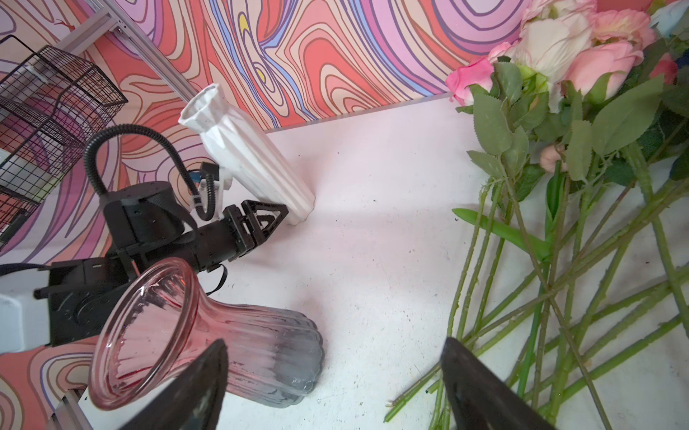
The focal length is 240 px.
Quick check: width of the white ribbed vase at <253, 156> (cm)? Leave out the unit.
7.5
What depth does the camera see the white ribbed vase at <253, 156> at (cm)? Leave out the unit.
35.6
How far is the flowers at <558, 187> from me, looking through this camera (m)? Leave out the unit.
0.266
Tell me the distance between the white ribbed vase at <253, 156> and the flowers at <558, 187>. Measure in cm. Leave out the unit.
38.1
